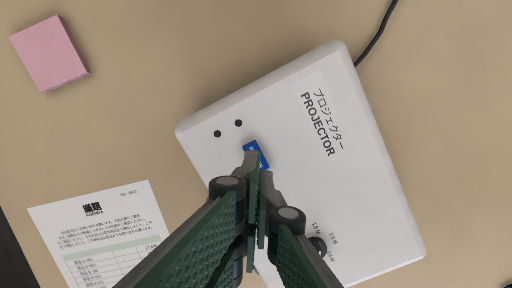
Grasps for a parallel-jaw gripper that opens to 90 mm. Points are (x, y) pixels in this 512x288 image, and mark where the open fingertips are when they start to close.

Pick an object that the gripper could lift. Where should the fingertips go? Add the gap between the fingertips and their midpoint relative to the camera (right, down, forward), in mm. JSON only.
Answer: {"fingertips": [[37, 21], [73, 86]], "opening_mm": 89, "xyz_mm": [-269, -120, 291]}

